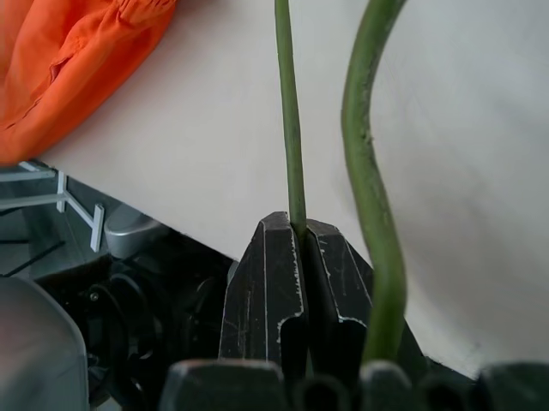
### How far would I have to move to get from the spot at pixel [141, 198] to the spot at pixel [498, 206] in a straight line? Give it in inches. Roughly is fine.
I get 8 in.

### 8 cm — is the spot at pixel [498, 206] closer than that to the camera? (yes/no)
No.

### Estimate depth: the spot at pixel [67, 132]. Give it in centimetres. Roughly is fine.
Estimated at 25 cm.

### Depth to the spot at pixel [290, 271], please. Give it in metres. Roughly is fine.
About 0.06 m from the camera.

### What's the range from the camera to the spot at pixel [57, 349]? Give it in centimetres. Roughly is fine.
27 cm.

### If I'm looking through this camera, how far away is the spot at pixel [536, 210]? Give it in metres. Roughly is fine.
I'd estimate 0.10 m.

